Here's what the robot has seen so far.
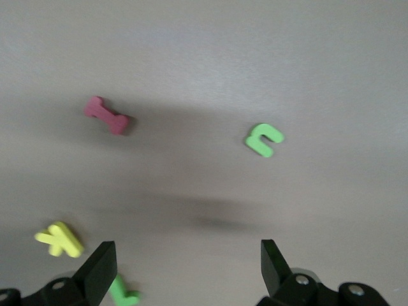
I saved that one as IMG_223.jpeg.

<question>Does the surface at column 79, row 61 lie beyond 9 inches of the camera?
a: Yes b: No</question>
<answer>b</answer>
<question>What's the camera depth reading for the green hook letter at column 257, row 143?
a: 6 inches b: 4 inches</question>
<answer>a</answer>
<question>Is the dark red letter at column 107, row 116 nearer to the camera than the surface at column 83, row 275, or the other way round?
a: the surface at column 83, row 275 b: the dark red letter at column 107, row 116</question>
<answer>a</answer>
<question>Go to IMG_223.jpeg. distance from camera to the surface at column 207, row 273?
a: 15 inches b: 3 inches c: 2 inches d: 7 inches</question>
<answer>d</answer>
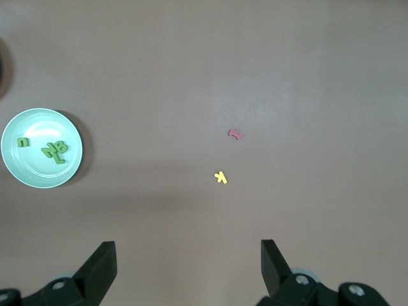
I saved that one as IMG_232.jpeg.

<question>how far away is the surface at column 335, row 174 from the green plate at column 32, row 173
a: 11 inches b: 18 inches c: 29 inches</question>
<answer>c</answer>
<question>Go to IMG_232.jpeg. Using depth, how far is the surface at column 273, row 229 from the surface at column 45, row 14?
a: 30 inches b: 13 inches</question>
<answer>a</answer>
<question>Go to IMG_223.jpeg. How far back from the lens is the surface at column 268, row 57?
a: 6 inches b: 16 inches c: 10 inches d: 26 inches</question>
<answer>a</answer>
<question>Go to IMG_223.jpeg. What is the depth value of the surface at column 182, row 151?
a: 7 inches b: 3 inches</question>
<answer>a</answer>
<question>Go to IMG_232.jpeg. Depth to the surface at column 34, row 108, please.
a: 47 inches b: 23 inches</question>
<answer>b</answer>
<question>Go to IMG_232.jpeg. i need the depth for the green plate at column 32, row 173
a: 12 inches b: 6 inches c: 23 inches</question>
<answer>c</answer>
